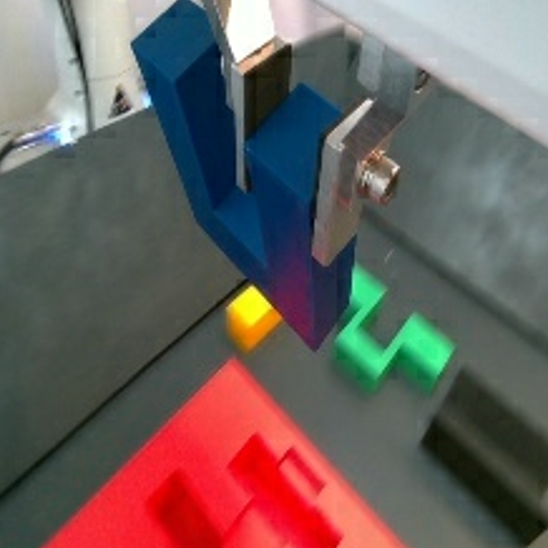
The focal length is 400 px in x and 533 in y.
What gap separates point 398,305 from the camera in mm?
564

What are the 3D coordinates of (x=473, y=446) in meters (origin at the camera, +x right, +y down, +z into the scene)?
(0.200, 0.129, 0.391)

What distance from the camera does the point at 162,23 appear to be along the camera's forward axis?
0.17 m

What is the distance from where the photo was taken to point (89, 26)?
513mm

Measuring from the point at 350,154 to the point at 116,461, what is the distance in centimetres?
38.2

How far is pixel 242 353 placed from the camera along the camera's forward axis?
1.610 ft

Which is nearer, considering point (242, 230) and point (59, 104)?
point (242, 230)

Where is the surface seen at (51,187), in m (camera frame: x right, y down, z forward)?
(-0.232, -0.068, 0.405)

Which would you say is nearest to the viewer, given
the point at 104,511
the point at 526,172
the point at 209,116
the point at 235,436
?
the point at 209,116

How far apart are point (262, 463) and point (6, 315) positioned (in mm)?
270

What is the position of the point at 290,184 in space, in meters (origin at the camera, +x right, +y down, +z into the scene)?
(0.005, -0.022, 0.131)

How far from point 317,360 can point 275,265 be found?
333mm

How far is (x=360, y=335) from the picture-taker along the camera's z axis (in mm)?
485

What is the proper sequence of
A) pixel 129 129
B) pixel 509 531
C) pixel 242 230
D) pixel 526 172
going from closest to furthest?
pixel 242 230, pixel 509 531, pixel 129 129, pixel 526 172

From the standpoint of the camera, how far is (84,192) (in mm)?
426

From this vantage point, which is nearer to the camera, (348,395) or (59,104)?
(348,395)

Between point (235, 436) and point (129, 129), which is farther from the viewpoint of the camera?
point (129, 129)

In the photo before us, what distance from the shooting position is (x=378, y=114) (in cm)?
10.8

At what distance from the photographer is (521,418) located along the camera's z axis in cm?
43.2

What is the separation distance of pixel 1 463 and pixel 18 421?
31 mm

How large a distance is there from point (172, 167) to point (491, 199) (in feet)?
1.53

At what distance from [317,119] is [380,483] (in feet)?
1.17

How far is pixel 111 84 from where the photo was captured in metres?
0.56
